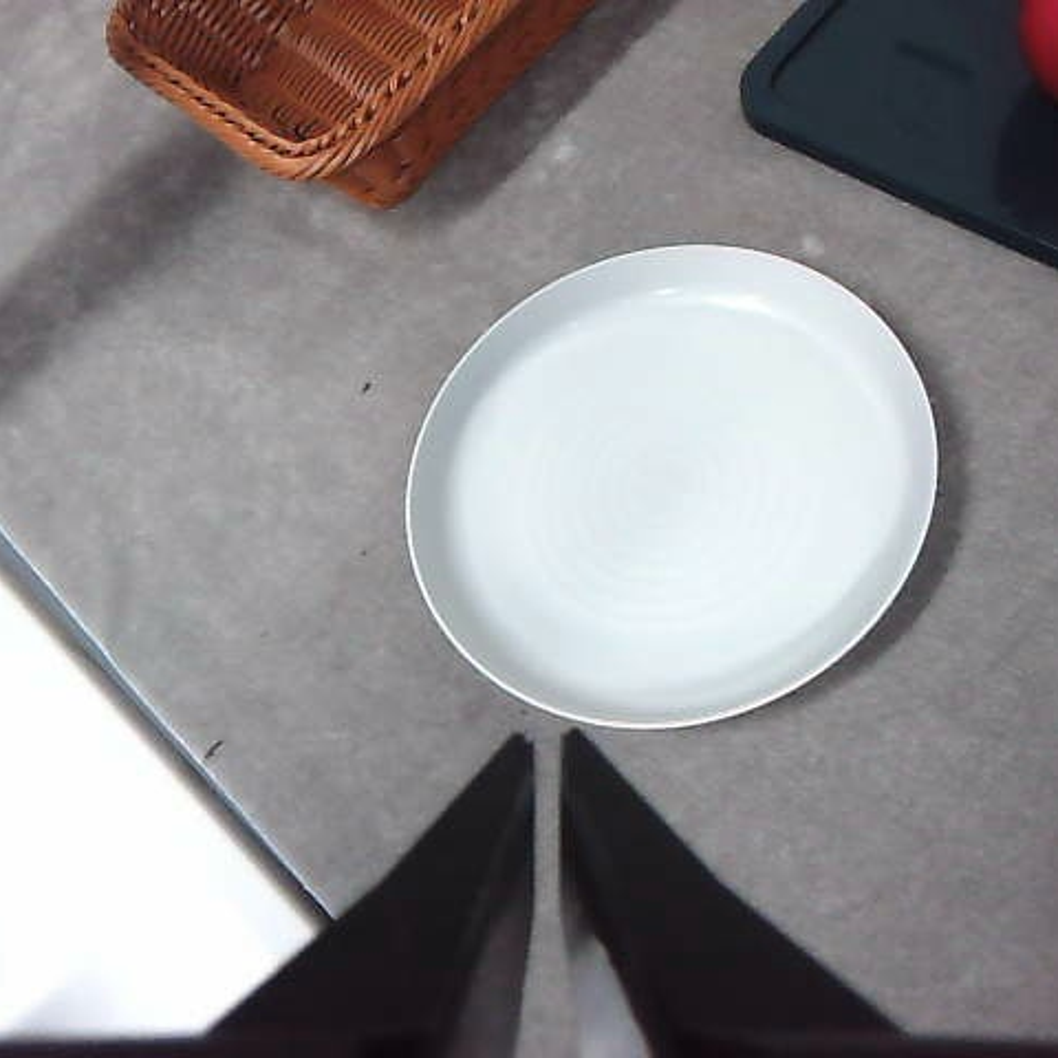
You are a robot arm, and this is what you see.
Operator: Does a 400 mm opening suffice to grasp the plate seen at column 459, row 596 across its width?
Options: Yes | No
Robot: Yes
